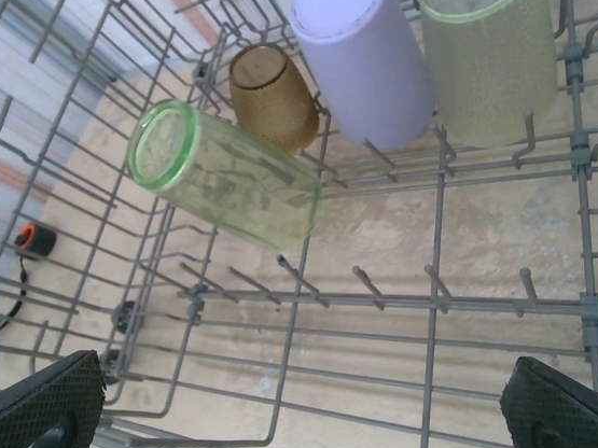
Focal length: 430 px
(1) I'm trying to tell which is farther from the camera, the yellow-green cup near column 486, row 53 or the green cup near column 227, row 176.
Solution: green cup
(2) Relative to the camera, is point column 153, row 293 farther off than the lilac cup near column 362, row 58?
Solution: Yes.
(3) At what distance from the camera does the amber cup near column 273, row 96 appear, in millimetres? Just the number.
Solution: 335
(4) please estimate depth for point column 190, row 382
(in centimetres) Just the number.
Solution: 39.9
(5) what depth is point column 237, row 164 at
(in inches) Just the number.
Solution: 11.1
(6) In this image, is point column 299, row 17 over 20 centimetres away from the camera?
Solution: Yes.
